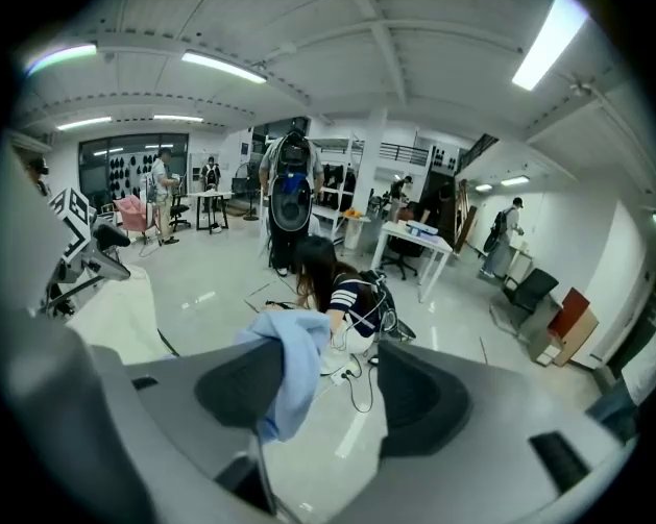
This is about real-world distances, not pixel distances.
Question: Pixel (375, 327) from pixel (193, 222), distance? Round it. Spell it out.
Answer: four hundred forty-seven centimetres

Question: Who's farther from the camera here, pixel (375, 327) or pixel (221, 234)?
Answer: pixel (221, 234)

Question: Give me the difference in range between pixel (356, 221) and pixel (220, 337), the first being farther. Round it. Spell it out.
Answer: one hundred seventy-nine centimetres

Question: I want to know how far pixel (350, 206) is from the camera. Round it. Spell it out.
Answer: two hundred eighty-six centimetres

